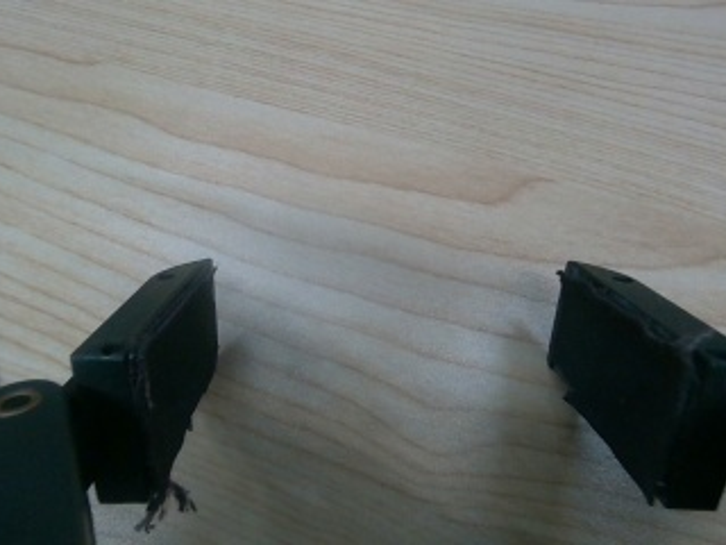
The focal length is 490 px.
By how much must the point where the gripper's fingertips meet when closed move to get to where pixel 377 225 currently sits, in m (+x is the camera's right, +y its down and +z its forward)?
(0.001, -0.018, 0.010)

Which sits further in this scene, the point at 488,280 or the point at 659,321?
the point at 488,280

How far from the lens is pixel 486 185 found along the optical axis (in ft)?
0.428

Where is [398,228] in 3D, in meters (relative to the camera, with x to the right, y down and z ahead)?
(0.009, -0.011, 0.123)

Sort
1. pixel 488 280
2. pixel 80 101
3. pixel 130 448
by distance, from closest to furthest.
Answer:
1. pixel 130 448
2. pixel 488 280
3. pixel 80 101

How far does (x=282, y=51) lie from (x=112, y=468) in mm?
130

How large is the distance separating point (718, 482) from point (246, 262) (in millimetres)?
95

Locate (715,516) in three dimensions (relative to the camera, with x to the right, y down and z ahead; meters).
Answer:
(0.057, 0.040, 0.083)

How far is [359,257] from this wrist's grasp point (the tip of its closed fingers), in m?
0.012

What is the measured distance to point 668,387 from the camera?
67 millimetres

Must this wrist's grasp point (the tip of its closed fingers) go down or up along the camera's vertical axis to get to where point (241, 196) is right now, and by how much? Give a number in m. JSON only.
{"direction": "up", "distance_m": 0.026}

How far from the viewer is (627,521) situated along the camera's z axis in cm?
9.5

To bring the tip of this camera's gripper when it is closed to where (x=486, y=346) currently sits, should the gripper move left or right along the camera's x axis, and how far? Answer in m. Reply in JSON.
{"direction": "right", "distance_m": 0.025}

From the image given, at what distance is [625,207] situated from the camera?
0.423 ft

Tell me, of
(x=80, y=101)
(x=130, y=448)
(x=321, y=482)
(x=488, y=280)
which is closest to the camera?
(x=130, y=448)

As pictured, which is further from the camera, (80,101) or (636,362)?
(80,101)

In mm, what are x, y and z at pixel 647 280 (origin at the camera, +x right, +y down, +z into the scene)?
(67, 2, 119)

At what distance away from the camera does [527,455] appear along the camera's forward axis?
100 millimetres

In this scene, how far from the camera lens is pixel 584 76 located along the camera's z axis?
0.151 meters

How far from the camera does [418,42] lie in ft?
0.511

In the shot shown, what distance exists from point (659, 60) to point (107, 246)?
0.552ft

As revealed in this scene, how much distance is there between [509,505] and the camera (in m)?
0.095

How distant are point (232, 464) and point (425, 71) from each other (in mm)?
121

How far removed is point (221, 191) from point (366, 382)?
0.202ft

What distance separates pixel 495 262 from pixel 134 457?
0.287 ft

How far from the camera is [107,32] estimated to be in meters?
0.153

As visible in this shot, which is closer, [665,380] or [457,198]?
[665,380]
